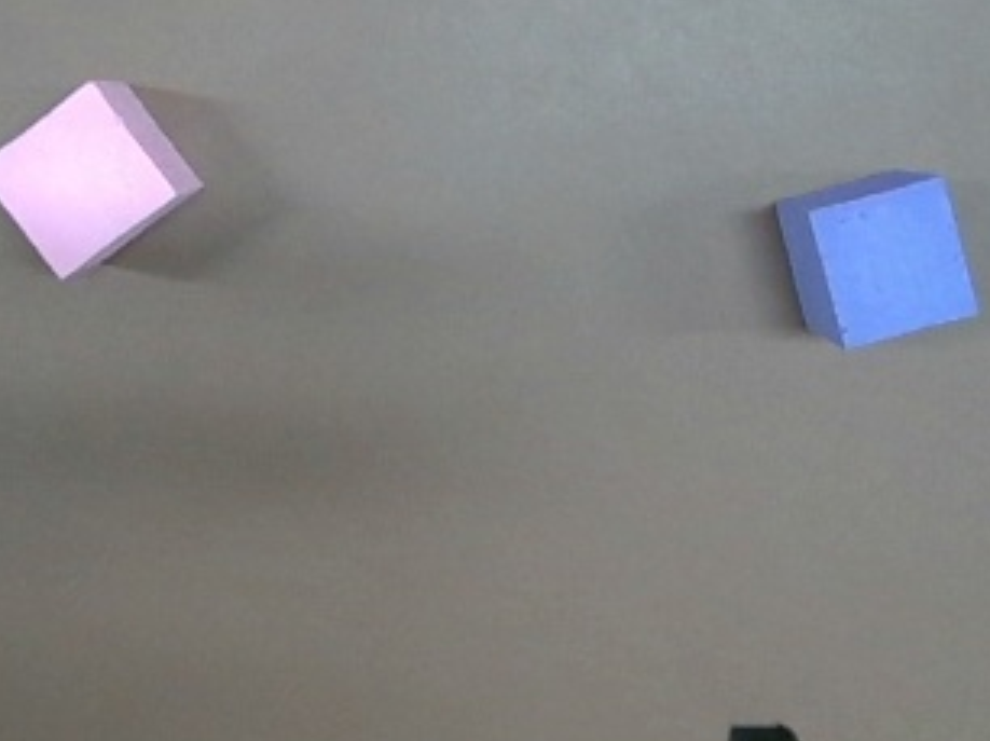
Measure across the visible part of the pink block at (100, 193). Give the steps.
Real span ≈ 6.1 cm
Edge pixels: (44, 118), (133, 237)
Span in the image = √((133 - 44)² + (237 - 118)²) = 149 px
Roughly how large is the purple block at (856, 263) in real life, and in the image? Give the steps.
Real span ≈ 6.9 cm
Edge pixels: (797, 279), (960, 236)
Span in the image = √((960 - 797)² + (279 - 236)²) = 169 px
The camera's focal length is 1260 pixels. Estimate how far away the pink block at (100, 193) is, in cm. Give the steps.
Distance from the camera = focal length · real span / span in the image = 1260 · 6.1 / 149 = 51.6 cm
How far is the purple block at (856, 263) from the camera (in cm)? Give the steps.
Distance from the camera = focal length · real span / span in the image = 1260 · 6.9 / 169 = 51.4 cm
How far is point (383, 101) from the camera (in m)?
0.57
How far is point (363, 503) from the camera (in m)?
0.60
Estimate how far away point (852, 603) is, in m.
0.60
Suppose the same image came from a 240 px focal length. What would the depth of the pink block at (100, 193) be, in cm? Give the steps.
Distance from the camera = focal length · real span / span in the image = 240 · 6.1 / 149 = 9.8 cm
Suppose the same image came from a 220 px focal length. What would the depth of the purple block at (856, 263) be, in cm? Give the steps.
Distance from the camera = focal length · real span / span in the image = 220 · 6.9 / 169 = 9.0 cm
